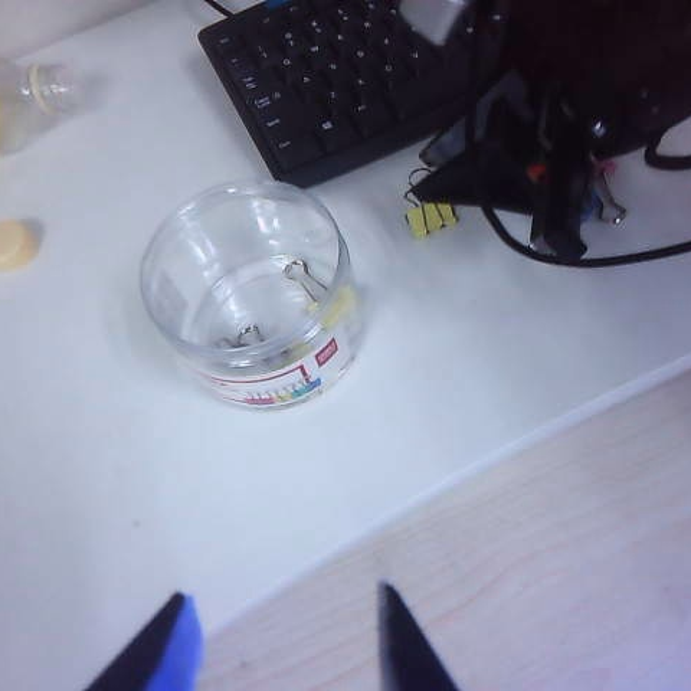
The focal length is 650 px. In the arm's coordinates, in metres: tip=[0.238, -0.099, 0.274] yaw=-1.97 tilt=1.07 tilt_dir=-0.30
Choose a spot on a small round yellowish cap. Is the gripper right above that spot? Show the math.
Small round yellowish cap: pixel (7, 245)
Where the gripper would land: below the picture
Error right in the picture: about -0.239 m
Error up in the picture: about 0.248 m
Picture right, in the arm's axes = (cos(yaw), sin(yaw)) = (cos(-1.97), sin(-1.97)) = (-0.389, -0.921)
Picture up, in the arm's axes = (-sin(yaw), cos(yaw)) = (0.921, -0.389)
Move = error right * picture right + error up * picture up = -0.239 * (-0.389, -0.921) + 0.248 * (0.921, -0.389) = (0.321, 0.124) m
New position = tip + move = (0.238, -0.099) + (0.321, 0.124) = (0.559, 0.025) m
Distance to move = sqrt(0.321^2 + 0.124^2) = 0.344 m
Lined up (within 0.02 m)? 0.344 >= 0.02, so no
